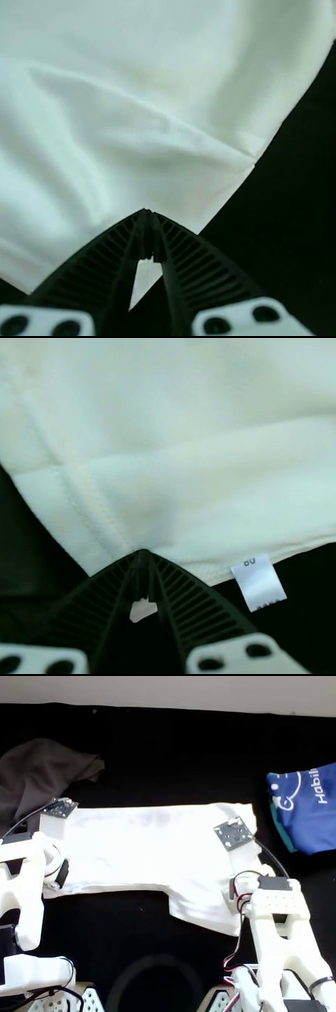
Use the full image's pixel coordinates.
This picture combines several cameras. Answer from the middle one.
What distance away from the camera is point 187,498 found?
0.138m

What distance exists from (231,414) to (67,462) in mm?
72

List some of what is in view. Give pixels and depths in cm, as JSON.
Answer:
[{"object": "small white label", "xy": [258, 579], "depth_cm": 14.4}]

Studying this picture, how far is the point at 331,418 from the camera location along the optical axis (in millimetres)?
128

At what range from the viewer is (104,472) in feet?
0.439

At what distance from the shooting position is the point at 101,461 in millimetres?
134

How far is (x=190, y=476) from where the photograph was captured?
0.443 feet

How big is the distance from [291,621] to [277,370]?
110 millimetres

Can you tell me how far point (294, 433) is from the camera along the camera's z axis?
13.8 cm

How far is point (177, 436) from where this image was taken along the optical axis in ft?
0.441

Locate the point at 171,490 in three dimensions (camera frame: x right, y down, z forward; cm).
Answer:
(0.2, -0.7, 13.4)

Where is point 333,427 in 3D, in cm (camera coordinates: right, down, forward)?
(7.2, -3.4, 13.5)

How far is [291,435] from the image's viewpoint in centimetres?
13.8

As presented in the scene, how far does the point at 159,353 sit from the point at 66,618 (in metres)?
0.099

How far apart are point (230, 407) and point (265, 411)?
1.5cm
